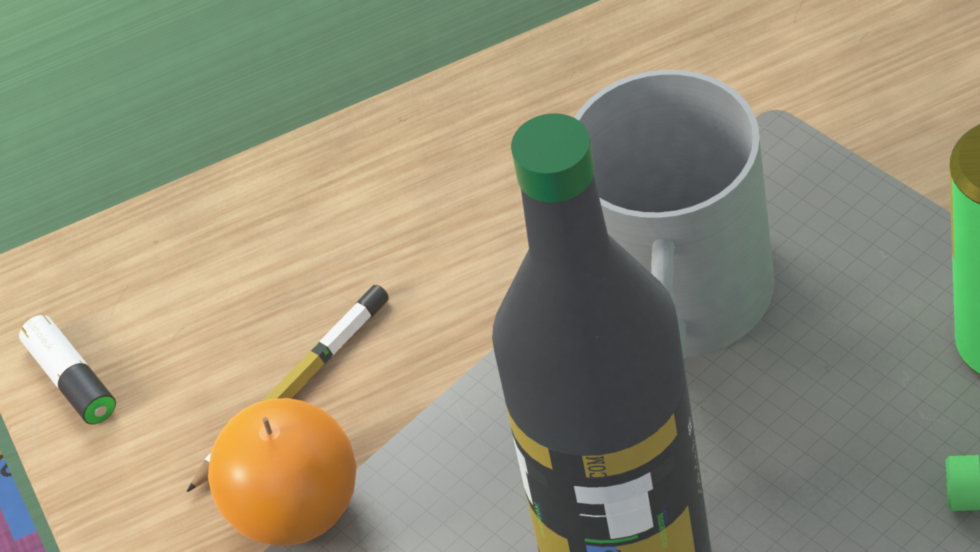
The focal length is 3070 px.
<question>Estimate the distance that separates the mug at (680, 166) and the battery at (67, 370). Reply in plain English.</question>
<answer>The mug at (680, 166) and the battery at (67, 370) sit about 31 cm from each other.</answer>
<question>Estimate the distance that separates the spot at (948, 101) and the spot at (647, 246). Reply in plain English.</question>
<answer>The spot at (948, 101) and the spot at (647, 246) sit about 23 cm from each other.</answer>
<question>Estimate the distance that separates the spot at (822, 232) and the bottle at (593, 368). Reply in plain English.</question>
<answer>The spot at (822, 232) and the bottle at (593, 368) sit about 31 cm from each other.</answer>
